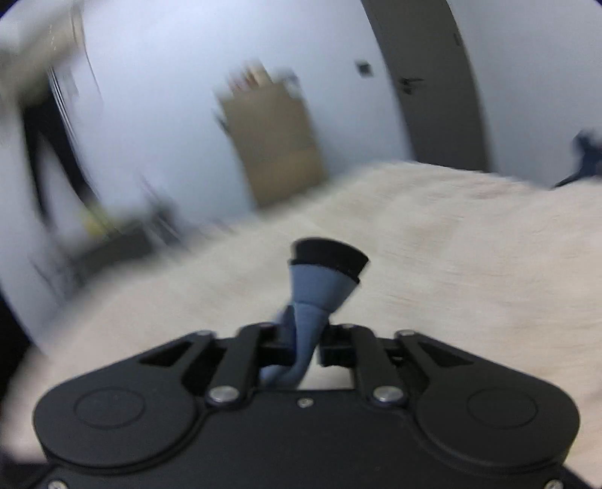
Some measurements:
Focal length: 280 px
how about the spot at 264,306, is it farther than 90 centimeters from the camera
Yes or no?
no
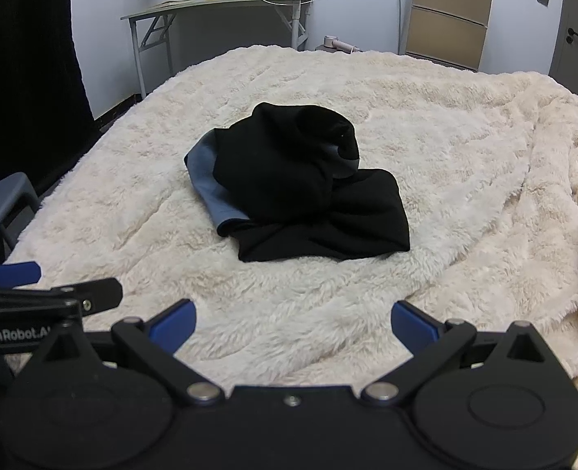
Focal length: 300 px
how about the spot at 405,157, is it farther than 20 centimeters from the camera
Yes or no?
yes
